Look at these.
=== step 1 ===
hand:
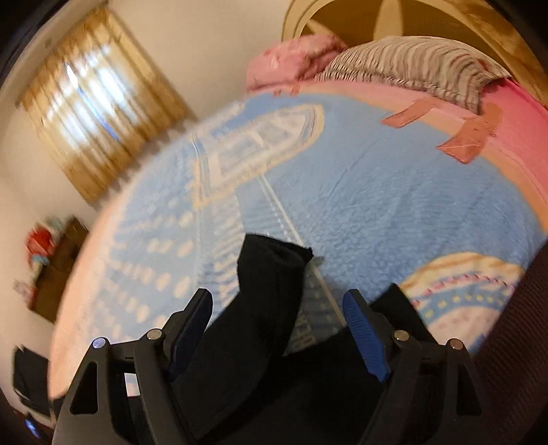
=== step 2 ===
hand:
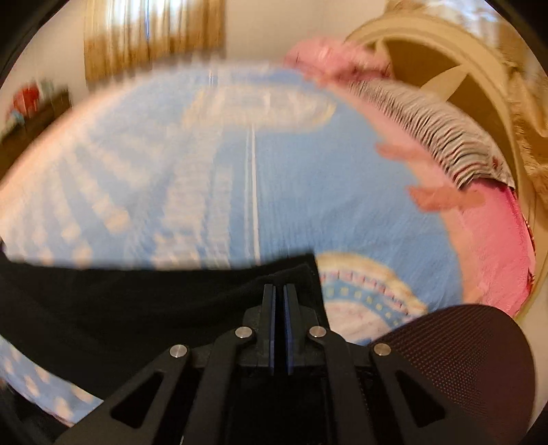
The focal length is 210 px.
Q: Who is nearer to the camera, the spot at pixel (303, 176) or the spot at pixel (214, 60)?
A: The spot at pixel (303, 176)
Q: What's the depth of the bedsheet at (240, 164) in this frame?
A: 9.9 inches
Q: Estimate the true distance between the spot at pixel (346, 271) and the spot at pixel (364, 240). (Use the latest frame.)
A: 1.7 inches
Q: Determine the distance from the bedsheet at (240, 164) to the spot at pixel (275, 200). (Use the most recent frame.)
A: 3.0 inches
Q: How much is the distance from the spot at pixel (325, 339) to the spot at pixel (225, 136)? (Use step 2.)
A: 12.3 inches
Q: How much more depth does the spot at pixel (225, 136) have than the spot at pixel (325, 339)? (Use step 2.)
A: 8.9 inches
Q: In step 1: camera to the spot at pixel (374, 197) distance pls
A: 7.6 inches
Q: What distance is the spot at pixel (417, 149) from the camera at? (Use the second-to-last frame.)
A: 8.0 inches
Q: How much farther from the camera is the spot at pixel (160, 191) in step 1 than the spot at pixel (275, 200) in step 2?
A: 12.6 inches
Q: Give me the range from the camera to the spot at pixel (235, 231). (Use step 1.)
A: 10.0 inches
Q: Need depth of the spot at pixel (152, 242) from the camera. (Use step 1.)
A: 13.9 inches
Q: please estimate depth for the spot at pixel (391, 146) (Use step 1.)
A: 8.9 inches
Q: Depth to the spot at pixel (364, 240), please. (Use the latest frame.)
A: 7.7 inches
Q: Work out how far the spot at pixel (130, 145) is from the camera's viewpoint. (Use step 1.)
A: 61.2 inches
